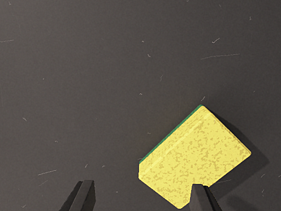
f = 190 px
In this image, the depth of the sponge near <191, 156> is roughly 0.20 meters.
The lateral correction needed for the sponge near <191, 156> is to the right.
